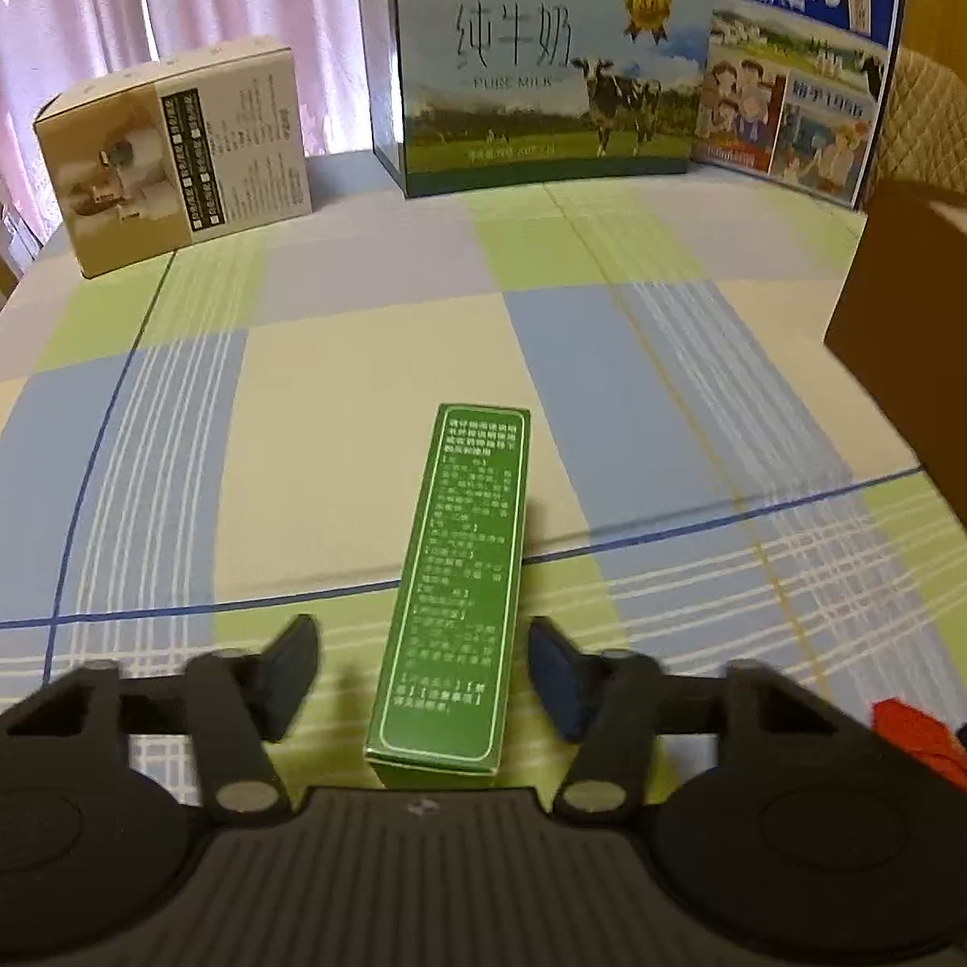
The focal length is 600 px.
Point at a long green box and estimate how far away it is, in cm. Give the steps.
Pixel: (471, 551)
Opposite edges: (401, 581), (518, 596)
Size in pixels = sqrt((518 - 401)^2 + (596 - 581)^2) = 118 px
True size ≈ 2.9 cm
Depth = focal length * true size / size in pixels = 600 * 2.9 / 118 = 14.7 cm
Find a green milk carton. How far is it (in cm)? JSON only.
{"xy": [543, 98], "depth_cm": 36.5}
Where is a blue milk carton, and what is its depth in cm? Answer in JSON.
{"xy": [797, 98], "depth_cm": 37.8}
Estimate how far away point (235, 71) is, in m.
0.29
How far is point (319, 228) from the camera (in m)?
0.38
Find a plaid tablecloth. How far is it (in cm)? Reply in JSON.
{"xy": [161, 455], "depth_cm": 25.0}
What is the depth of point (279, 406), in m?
0.27
